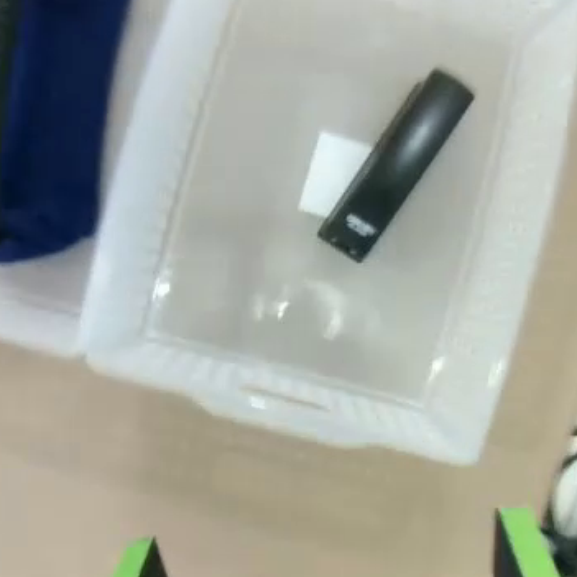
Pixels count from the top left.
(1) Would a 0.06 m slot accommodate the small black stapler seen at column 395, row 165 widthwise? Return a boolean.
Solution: True
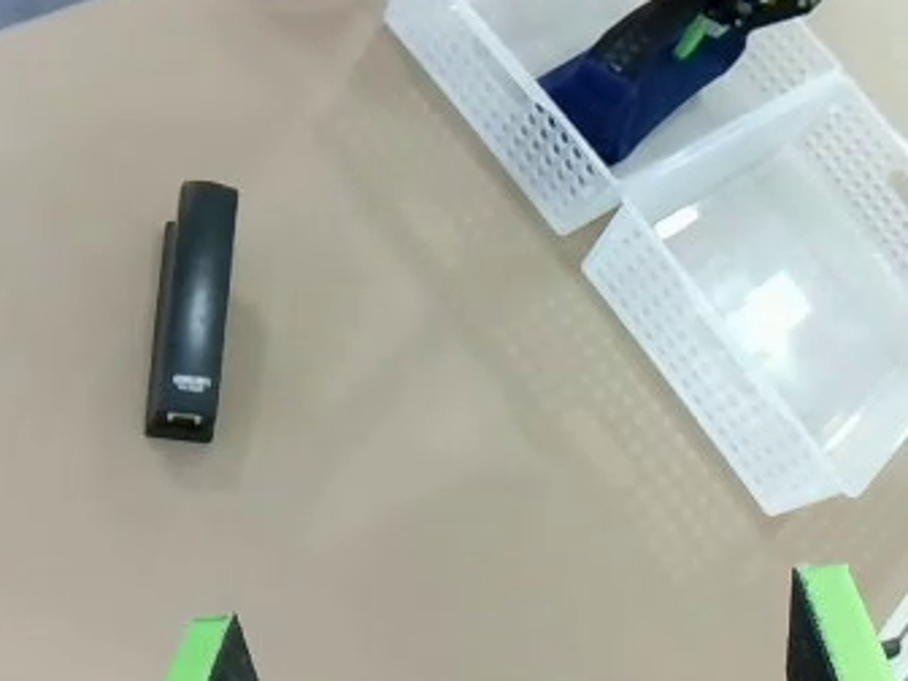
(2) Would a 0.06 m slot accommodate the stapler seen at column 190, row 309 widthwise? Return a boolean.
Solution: True
